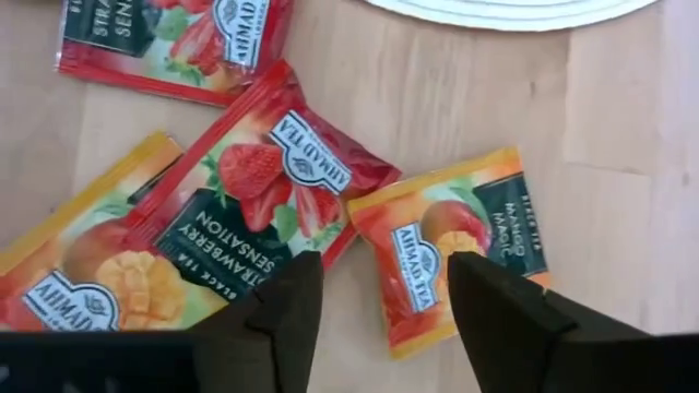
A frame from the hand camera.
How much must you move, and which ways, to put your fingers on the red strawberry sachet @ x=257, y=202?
Left 43 millimetres / up 11 millimetres / forward 18 millimetres

